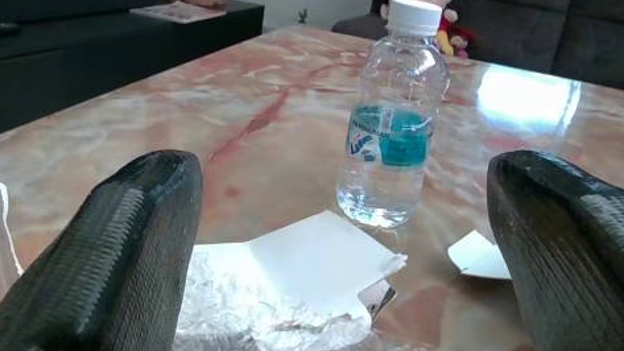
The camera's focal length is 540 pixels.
(1) Teleop here, how wide is the bottle so I can set the jaws?
a. 1.8 inches b. 1.0 inches
Solution: a
(2) Roughly how long would you say the bottle is?
a. 5.2 inches b. 8.6 inches
Solution: a
(3) Give the depth of the bottle relative to the camera.
a. 22.1 inches b. 11.8 inches c. 41.2 inches
Solution: b
